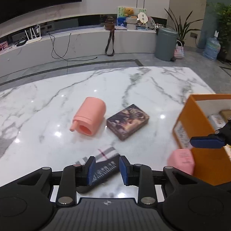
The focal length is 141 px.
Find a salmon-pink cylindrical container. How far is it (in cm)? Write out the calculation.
Position in the image: (90, 118)
Opposite edges: (83, 134), (95, 97)
Size in the image = √((95 - 83)² + (134 - 97)²) = 39 px
Physical size ≈ 8.7 cm
Depth = focal length · physical size / size in the image = 141 · 8.7 / 39 = 31.5 cm
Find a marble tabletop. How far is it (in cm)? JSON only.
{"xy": [31, 113], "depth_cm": 36.9}
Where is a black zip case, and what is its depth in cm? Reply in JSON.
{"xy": [104, 169], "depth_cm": 24.5}
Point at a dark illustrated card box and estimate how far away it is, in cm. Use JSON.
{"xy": [128, 121], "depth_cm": 31.4}
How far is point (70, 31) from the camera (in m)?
1.362
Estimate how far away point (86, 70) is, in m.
1.323
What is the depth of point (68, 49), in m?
1.413
